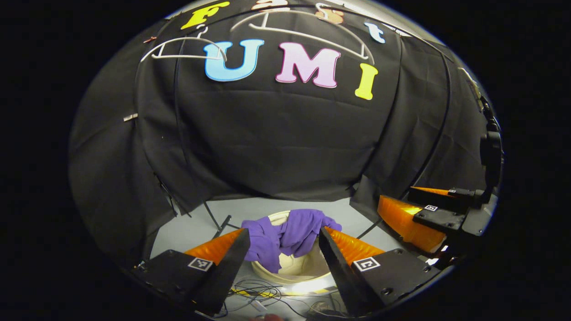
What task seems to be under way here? The gripper seems to be handling purple fabric at a pale round container.
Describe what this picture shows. A fisheye view shows a gripper with orange and black fingers near purple fabric on a pale round container, with white hangers and colourful letters against a black curtain behind.
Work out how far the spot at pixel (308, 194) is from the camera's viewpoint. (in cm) The spot at pixel (308, 194) sits about 121.9 cm away.
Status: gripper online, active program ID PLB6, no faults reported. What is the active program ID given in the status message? The active program ID is PLB6.
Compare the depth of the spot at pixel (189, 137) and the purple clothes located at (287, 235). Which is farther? The spot at pixel (189, 137), it's more distant.
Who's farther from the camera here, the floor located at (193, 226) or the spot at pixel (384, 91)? The floor located at (193, 226), it's more distant.
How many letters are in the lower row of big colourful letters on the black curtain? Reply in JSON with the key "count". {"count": 3}
